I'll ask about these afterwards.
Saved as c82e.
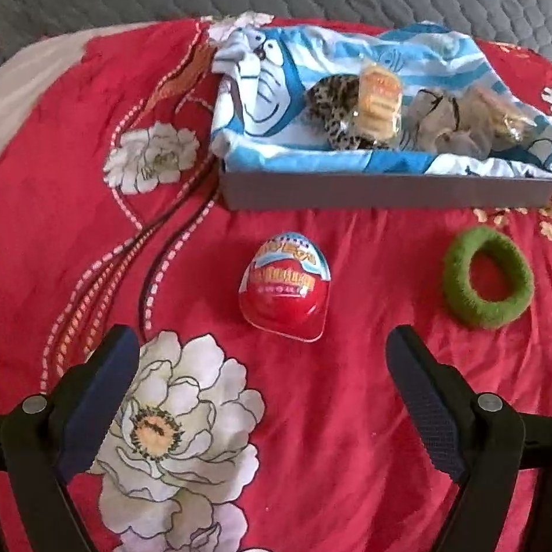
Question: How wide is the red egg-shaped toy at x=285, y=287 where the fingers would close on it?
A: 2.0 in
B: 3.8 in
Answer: A

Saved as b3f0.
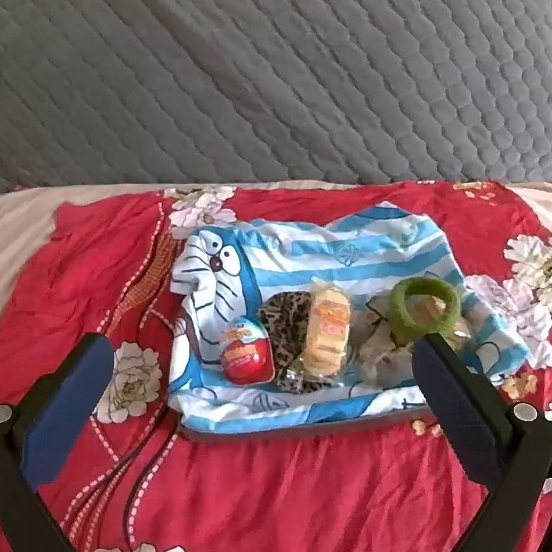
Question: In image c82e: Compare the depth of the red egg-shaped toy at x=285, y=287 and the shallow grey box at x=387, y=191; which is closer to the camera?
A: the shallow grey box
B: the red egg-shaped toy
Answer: B

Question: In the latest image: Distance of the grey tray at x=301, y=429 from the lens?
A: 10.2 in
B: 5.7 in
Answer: A

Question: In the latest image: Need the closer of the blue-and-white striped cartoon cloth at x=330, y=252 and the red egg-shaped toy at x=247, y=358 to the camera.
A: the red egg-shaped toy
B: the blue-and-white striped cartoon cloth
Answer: A

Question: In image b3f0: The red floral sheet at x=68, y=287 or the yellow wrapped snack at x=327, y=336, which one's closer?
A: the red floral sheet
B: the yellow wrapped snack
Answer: B

